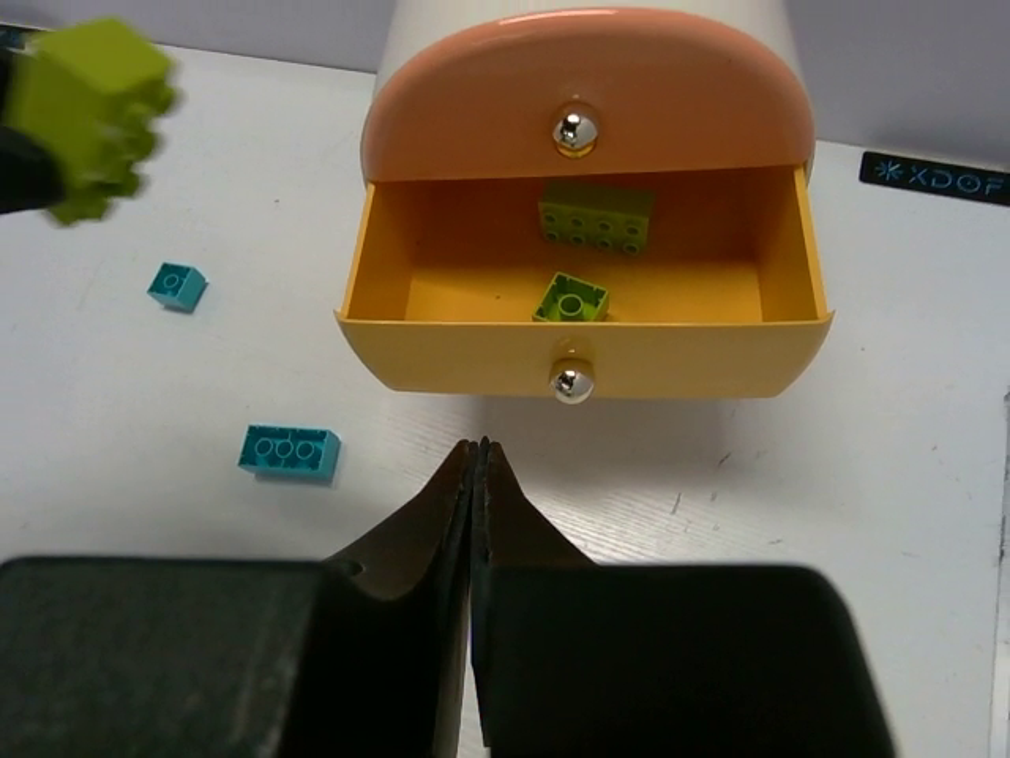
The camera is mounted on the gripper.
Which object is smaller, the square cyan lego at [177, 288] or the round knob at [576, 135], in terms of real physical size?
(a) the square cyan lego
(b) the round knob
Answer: b
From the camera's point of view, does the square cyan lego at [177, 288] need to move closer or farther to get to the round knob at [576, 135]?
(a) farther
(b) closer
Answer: b
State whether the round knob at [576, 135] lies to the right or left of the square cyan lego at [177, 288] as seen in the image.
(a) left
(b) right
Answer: b
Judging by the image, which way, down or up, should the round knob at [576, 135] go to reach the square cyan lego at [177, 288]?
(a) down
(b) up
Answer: a
